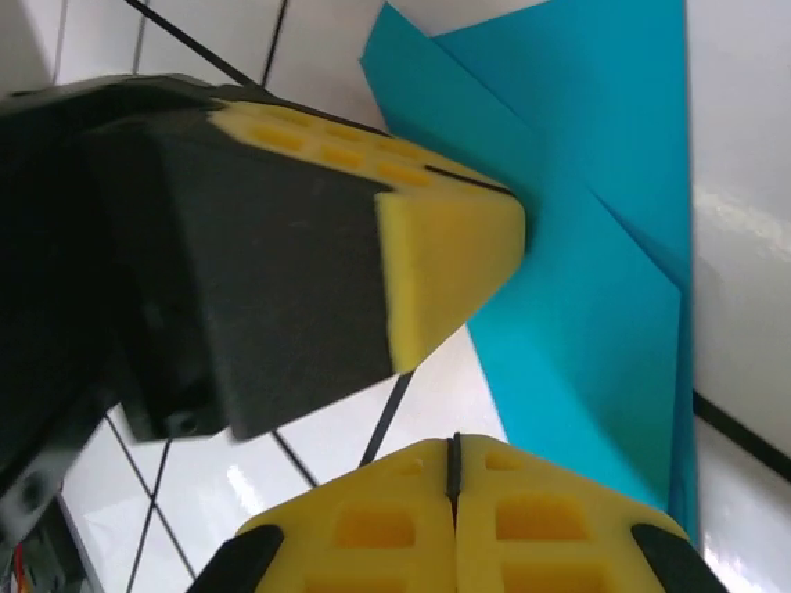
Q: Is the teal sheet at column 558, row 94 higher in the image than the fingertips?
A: yes
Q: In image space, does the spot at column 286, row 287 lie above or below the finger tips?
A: above
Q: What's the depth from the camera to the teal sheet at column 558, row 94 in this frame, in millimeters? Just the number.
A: 116
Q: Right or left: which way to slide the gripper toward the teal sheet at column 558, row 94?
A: right
